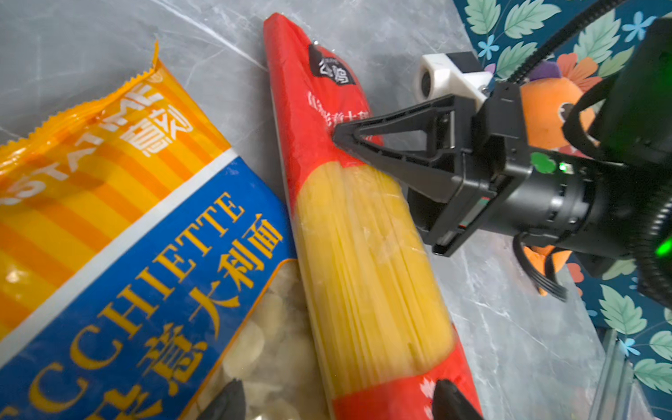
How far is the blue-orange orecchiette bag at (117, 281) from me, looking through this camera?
9.4 centimeters
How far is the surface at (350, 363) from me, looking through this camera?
11.2 centimeters
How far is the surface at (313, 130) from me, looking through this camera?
17.0 centimeters
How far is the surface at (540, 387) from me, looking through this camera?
29.6 centimeters
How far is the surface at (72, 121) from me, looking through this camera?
11.7 centimeters
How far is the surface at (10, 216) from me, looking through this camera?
9.3 centimeters
